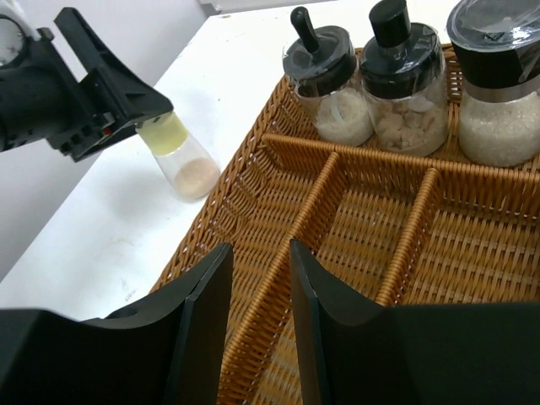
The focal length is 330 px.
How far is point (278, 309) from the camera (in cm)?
27.6
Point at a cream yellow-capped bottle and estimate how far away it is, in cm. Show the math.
Pixel: (188, 166)
Edge pixels: (161, 169), (197, 142)
Span in pixels = √((197 - 161)² + (169 - 142)²) = 45 px
True span ≈ 5.3 cm
Depth = focal length · true span / span in pixels = 330 · 5.3 / 45 = 38.9 cm
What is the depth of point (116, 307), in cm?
39.6
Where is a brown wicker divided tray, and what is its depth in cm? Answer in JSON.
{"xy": [437, 228], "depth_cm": 27.6}
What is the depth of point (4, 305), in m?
0.499
